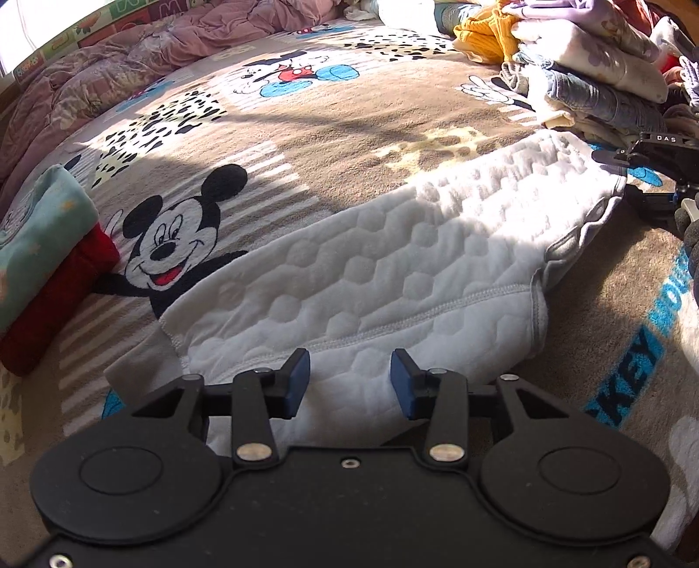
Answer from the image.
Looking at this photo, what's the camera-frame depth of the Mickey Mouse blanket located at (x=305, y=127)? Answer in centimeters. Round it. About 39 cm from the camera.
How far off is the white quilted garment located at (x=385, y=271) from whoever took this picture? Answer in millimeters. I'd say 212 mm.
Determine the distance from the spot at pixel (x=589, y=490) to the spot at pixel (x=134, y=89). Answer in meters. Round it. 1.30 m
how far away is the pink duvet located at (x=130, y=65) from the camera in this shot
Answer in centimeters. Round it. I'd estimate 78 cm.
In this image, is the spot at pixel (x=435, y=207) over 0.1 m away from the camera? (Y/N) Y
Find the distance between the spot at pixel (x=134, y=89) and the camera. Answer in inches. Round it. I'd estimate 31 in.
